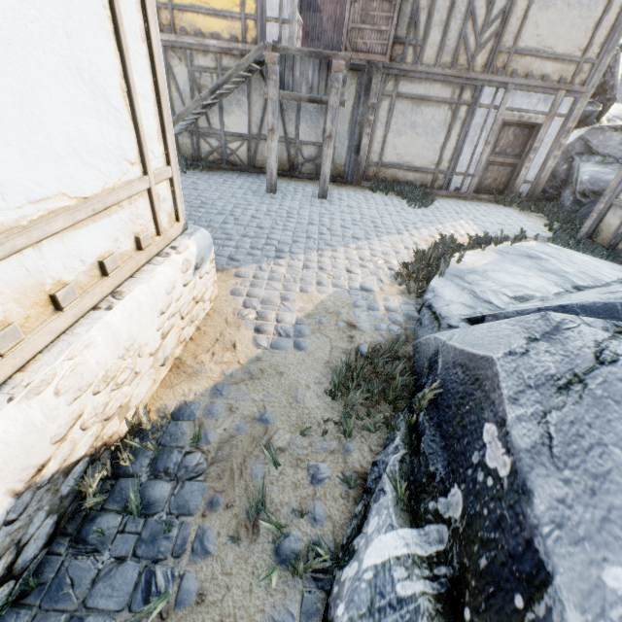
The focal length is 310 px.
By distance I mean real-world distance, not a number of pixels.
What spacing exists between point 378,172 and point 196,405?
906 centimetres

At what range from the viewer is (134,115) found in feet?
8.23

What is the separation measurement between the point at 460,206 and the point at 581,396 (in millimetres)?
8614

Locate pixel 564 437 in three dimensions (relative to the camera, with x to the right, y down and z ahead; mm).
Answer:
(1374, 688, 1688)

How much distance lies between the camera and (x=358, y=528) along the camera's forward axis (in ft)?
7.14

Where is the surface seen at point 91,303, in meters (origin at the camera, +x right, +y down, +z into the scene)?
(-1.64, -0.05, 2.33)

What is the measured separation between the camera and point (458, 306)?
3.83m

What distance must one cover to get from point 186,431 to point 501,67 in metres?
10.9

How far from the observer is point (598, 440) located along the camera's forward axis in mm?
1606

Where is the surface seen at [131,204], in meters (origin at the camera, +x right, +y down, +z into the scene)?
(-1.54, -0.92, 2.68)

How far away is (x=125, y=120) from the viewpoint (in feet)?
8.05

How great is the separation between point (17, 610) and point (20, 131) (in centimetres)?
266

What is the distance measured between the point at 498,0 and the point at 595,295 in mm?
8502

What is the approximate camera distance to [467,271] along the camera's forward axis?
196 inches

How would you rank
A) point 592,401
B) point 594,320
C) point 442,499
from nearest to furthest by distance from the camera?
point 592,401, point 442,499, point 594,320

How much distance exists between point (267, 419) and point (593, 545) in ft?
7.32

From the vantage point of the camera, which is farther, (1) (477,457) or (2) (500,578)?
(1) (477,457)

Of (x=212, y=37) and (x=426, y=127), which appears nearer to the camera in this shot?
(x=212, y=37)

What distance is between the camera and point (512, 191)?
9797mm

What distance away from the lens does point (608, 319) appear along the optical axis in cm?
256

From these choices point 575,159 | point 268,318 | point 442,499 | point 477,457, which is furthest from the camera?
point 575,159

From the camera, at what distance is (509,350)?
2.26 meters
